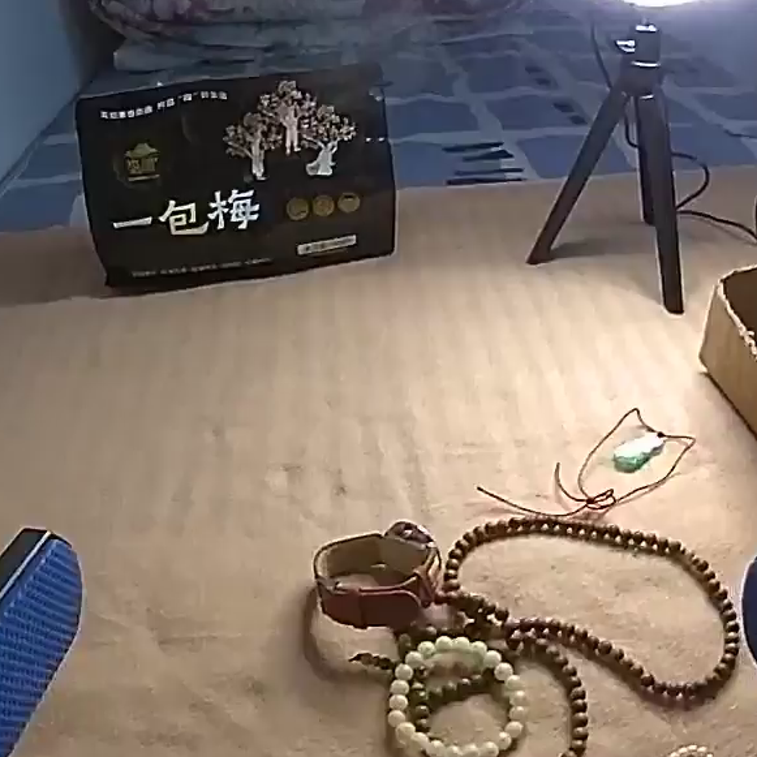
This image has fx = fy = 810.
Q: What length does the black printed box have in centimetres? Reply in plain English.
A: Lengthwise, the black printed box comes in at around 23.4cm.
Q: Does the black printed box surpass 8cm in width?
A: Yes
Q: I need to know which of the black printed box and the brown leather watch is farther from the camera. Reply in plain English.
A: Depth comparison of the black printed box and the brown leather watch: the farther is the black printed box.
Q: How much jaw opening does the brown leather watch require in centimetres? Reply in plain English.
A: The width across the brown leather watch works out to 5.5cm.
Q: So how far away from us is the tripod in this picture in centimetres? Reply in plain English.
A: Seen from the camera, the tripod lies at a depth of 53.9cm.
